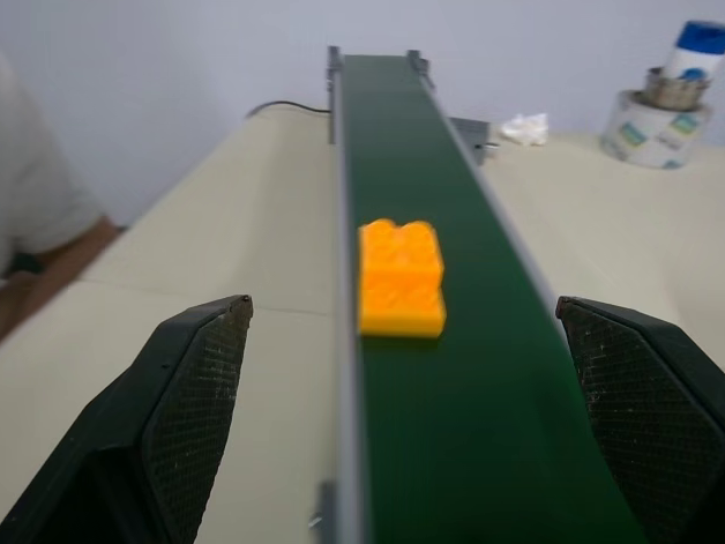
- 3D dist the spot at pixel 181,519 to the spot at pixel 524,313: 14.4 cm
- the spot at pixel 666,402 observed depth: 6.6 cm
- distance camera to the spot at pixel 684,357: 6.8 cm
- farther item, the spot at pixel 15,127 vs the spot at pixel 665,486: the spot at pixel 15,127
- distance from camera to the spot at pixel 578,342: 9.3 cm
